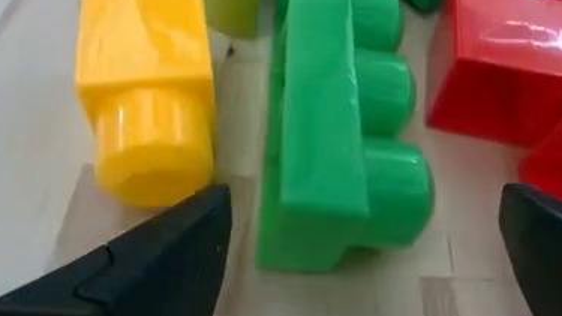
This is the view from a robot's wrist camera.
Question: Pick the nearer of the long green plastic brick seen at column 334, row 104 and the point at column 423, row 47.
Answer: the long green plastic brick seen at column 334, row 104

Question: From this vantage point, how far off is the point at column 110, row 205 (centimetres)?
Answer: approx. 13.1 centimetres

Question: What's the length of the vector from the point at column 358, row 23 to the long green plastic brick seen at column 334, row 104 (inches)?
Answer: approx. 1.8 inches

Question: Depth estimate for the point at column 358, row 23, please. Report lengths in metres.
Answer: approx. 0.141 metres

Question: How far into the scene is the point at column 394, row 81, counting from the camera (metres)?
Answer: approx. 0.125 metres

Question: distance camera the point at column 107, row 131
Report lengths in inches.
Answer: approx. 4.4 inches

